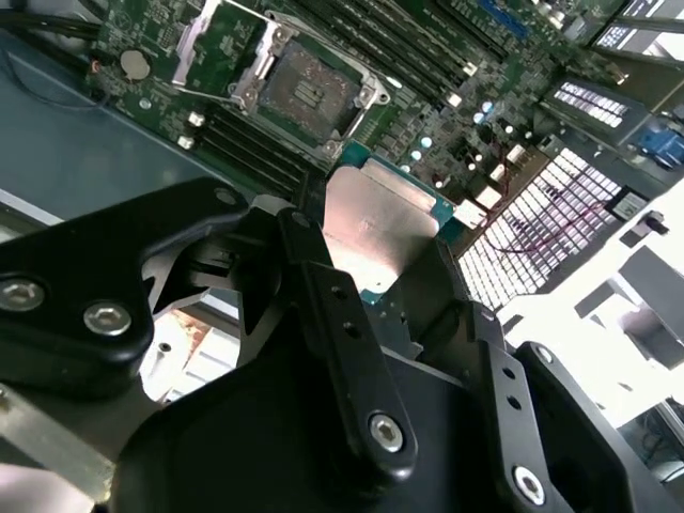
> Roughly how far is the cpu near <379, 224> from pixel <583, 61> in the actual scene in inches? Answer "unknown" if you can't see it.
Approx. 7.3 in.
